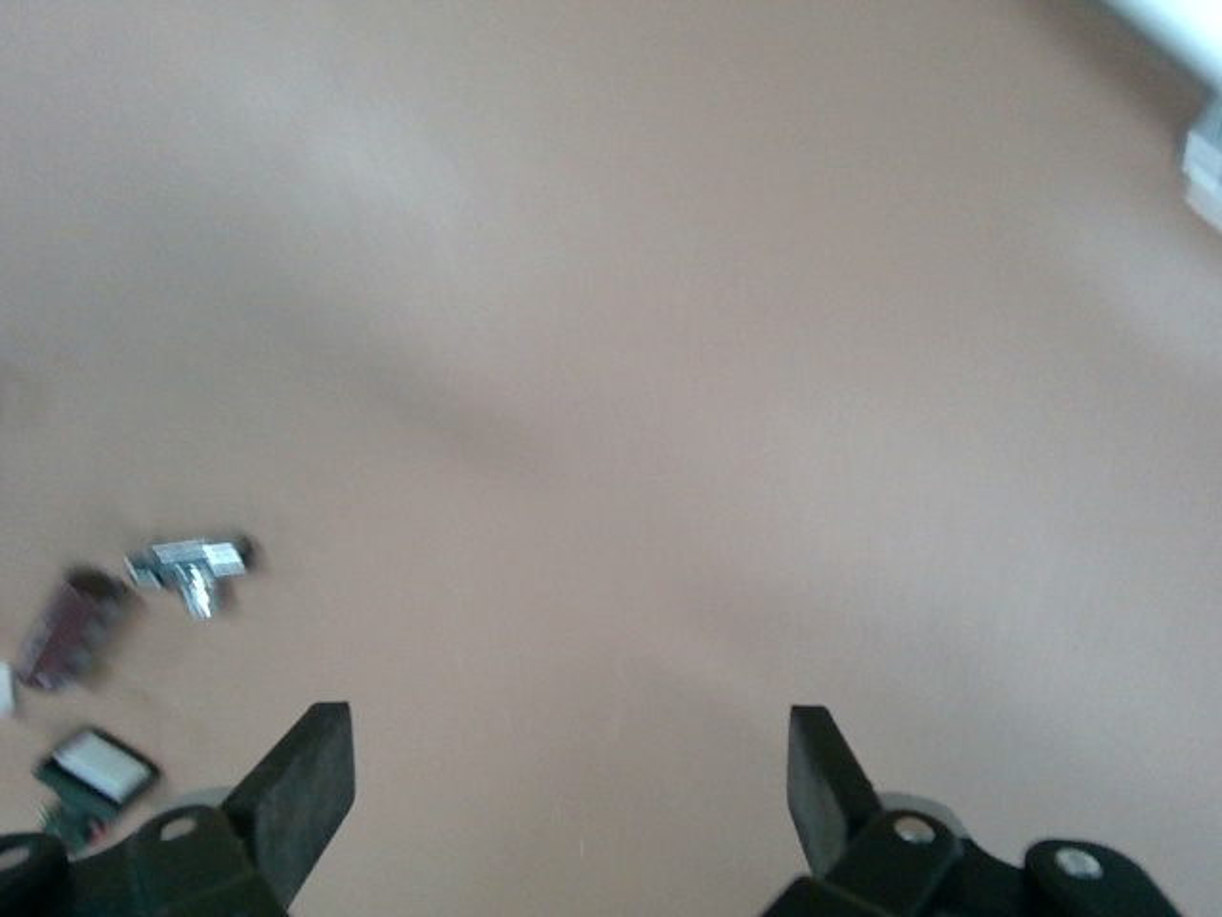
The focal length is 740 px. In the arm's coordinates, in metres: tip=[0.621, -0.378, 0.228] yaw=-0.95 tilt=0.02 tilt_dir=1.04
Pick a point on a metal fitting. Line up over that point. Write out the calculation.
Metal fitting: at (189, 566)
Going straight down, the gripper lands at: (603, 553)
Gap right in the image ≈ -0.216 m
Gap up in the image ≈ 0.000 m
Image right, in the arm's axes = (cos(yaw), sin(yaw)) = (cos(-0.95), sin(-0.95)) = (0.582, -0.813)
Image up, in the arm's axes = (-sin(yaw), cos(yaw)) = (0.813, 0.582)
Move = gap right · image right + gap up · image up = -0.216 · (0.582, -0.813) + 0.000 · (0.813, 0.582) = (-0.126, 0.176) m
New position = tip + move = (0.621, -0.378) + (-0.126, 0.176) = (0.495, -0.202) m
Distance to move = √((-0.126)² + 0.176²) = 0.216 m
Lined up before the move (within 0.02 m)? 0.216 ≥ 0.02, so no
